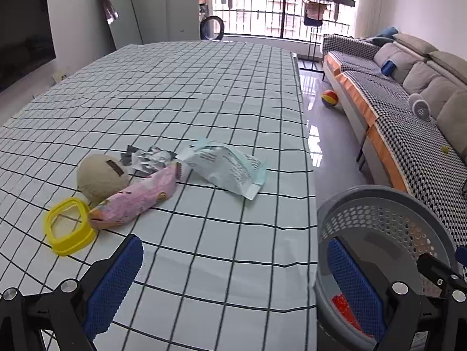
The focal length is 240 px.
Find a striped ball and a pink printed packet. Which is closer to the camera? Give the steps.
Striped ball: pixel (329, 99), depth ≈ 209.8 cm
Pink printed packet: pixel (138, 198), depth ≈ 25.2 cm
Compare the depths: 25.2 < 209.8
Answer: pink printed packet
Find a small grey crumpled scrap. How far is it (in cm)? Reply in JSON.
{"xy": [147, 159], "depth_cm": 30.6}
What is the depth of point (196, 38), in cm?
212.2
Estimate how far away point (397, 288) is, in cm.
6.5
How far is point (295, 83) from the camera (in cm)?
58.0
